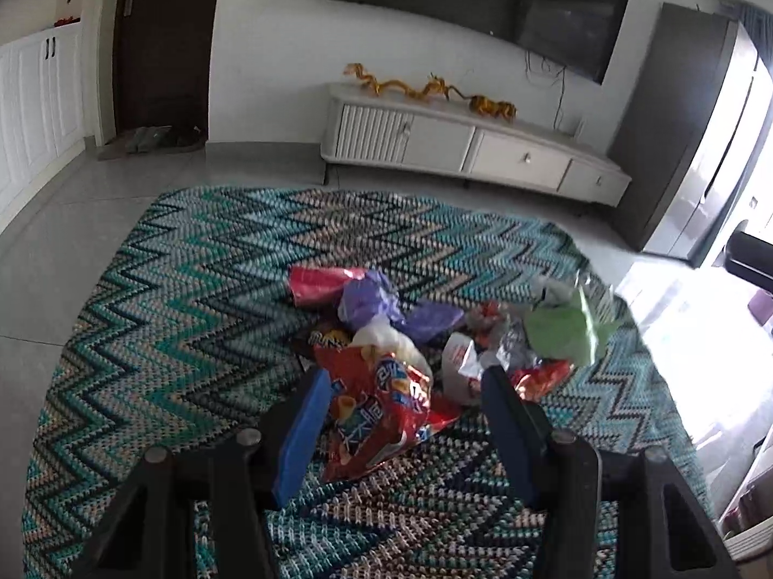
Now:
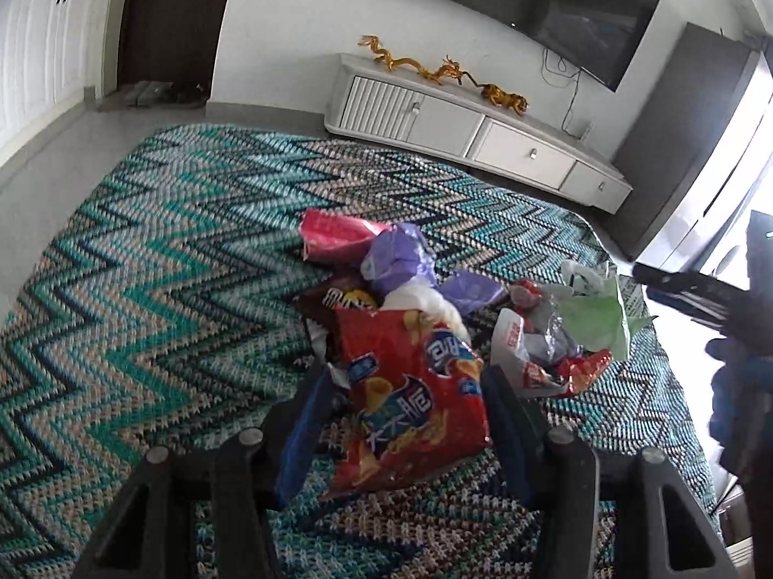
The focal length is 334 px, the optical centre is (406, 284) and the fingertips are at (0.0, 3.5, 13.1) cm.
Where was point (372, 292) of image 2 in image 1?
[345, 331]
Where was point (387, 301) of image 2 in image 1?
[355, 338]
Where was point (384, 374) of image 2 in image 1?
[350, 393]
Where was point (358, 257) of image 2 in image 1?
[337, 300]
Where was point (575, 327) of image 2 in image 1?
[541, 338]
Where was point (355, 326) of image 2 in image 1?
[328, 360]
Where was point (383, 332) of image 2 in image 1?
[348, 363]
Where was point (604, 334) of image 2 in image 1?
[569, 342]
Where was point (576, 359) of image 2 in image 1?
[532, 370]
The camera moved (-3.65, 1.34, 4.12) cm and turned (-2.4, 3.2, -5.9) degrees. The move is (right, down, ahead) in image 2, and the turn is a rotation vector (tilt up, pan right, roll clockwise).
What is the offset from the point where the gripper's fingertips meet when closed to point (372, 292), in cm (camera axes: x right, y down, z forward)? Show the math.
Same point in image 1: (345, 331)
Lens distortion: small
Corrected for the turn = (345, 331) rotated by (2.4, -3.2, 5.9) degrees = (322, 310)
Shift in x = 322 - 372 = -50 px
Pixels from centre = 322 - 406 = -84 px
Depth = (focal length × move right - pixels from centre × move ahead) / shift = (334 × (-3.65) - (-84) × 4.12) / (-50) = (-1219.1 - (-346.08)) / (-50) = -873.02 / (-50) = 17.5 cm
Right of the camera = (x - centre x) × depth / focal length = (372 - 406) × 17.5 / 334 = -1.8 cm
Down from the camera = (y - centre y) × depth / focal length = (292 - 284) × 17.5 / 334 = 0.4 cm
From the fingertips = (right, down, depth) - fingertips = (-1.8, 0.4, 17.5) - (0.0, 3.5, 13.1) = (-1.8, -3.1, 4.4) cm
Between the fingers? no
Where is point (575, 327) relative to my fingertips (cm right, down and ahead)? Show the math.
Same point in image 1: (541, 338)
Lens distortion: too large to triangulate
Estimated depth ≈ 24.3 cm
Right of the camera ≈ 13.7 cm
Down from the camera ≈ 3.5 cm
From the fingertips = (right, down, depth) - fingertips = (13.7, 3.5, 24.3) - (0.0, 3.5, 13.1) = (13.7, 0.0, 11.2) cm
Between the fingers? no
